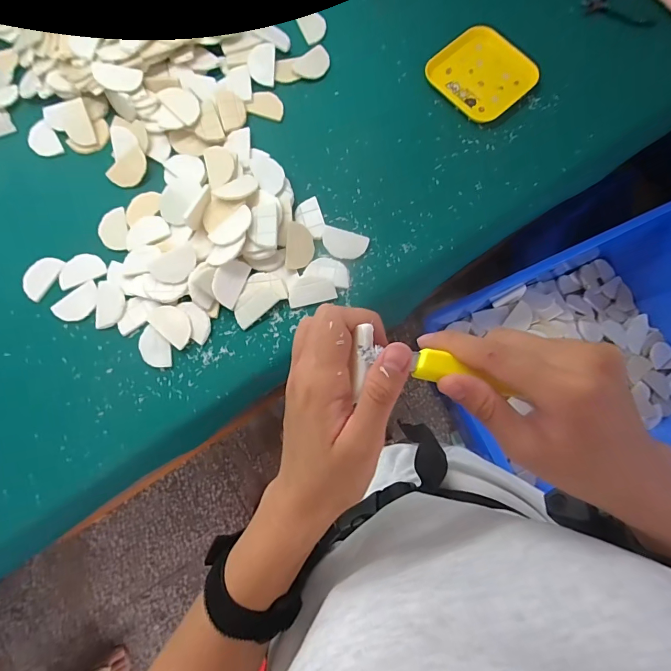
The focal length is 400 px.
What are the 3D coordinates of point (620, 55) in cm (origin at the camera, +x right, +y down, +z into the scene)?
(46.9, -46.2, 65.2)

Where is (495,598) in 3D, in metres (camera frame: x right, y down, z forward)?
(0.073, 0.121, 0.182)

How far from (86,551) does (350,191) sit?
1.29 m

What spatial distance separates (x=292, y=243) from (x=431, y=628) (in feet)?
1.60

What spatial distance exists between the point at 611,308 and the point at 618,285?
6.2 centimetres

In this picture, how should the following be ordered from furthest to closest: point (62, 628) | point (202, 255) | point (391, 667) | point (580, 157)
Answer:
point (62, 628) → point (580, 157) → point (202, 255) → point (391, 667)

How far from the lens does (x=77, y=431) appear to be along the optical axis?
54.1 cm

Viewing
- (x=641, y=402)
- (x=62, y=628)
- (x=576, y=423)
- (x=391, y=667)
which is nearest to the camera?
(x=391, y=667)

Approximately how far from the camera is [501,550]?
0.691ft

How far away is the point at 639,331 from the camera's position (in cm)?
78.9

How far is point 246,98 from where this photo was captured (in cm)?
62.1

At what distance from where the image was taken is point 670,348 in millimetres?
801

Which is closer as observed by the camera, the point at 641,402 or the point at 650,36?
the point at 650,36

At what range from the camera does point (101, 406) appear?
0.55m

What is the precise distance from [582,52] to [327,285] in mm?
576

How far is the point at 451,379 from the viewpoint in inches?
8.02

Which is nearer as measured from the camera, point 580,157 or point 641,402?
point 580,157

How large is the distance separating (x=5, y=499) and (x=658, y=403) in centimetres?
110.8

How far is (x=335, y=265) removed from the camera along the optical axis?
1.904ft

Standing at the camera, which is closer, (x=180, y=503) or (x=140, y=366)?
(x=140, y=366)

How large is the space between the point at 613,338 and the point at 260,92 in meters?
0.79

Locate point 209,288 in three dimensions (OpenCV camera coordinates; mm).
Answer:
(-177, -66, 553)

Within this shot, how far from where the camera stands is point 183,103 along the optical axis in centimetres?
59.3
